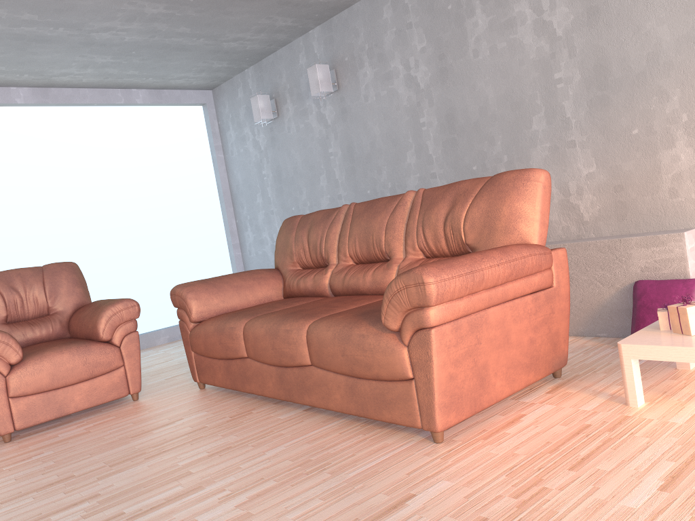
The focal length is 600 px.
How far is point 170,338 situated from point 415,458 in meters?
4.26

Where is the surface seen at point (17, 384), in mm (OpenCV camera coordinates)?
(-1761, 662, 3217)

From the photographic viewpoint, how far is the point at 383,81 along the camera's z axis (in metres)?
4.45

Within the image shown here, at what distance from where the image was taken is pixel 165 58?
5060mm

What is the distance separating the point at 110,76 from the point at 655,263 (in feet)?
15.1

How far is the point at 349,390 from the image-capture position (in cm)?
250

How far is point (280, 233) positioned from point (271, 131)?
1.90m

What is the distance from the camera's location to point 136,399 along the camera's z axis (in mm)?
3658

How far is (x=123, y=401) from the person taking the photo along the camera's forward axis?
3.69m

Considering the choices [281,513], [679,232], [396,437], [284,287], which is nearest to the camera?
[281,513]

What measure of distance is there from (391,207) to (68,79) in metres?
3.50

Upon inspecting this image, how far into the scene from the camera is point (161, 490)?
219cm

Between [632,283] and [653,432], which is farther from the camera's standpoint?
[632,283]

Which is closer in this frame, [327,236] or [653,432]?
[653,432]

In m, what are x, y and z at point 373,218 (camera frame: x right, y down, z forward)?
(0.14, -0.23, 3.30)

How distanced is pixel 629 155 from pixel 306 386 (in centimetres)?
208

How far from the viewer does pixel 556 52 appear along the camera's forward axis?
11.2ft

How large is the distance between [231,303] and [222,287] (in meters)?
0.12

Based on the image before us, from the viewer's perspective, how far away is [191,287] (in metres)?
3.61

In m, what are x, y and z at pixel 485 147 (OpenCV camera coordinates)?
(0.89, -0.73, 3.87)

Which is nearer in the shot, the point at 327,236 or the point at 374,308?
the point at 374,308

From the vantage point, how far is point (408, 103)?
4.30 m

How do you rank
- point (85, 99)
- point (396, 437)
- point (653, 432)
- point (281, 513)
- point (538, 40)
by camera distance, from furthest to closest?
point (85, 99)
point (538, 40)
point (396, 437)
point (653, 432)
point (281, 513)
